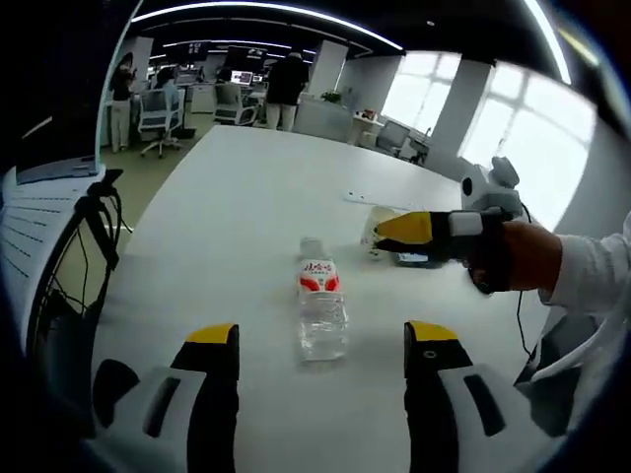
Need depth of the white table located at (227, 217) from the camera. Give it in centimetres. Answer in a sentence.

I'd say 35.0 cm.

Say which is more distant from the camera: the spot at (331, 193) or the spot at (177, 98). Answer in a sentence.

That's the spot at (177, 98).

Camera distance of the spot at (419, 319), in centimetres? Tell me briefly.

29.0 cm from the camera.

what's the real distance the blue packet located at (412, 259) to the white table located at (227, 217)
Give it in centimetres. Tell me briefly.

Straight line: 36.4 cm.

Depth to the blue packet located at (412, 259), please. Give it in centimetres. Answer in a sentence.

It's roughly 38.6 cm from the lens.

Between the spot at (438, 288) and the spot at (391, 403), what's closest to the camera? Answer in a sentence.

The spot at (391, 403) sits closer.

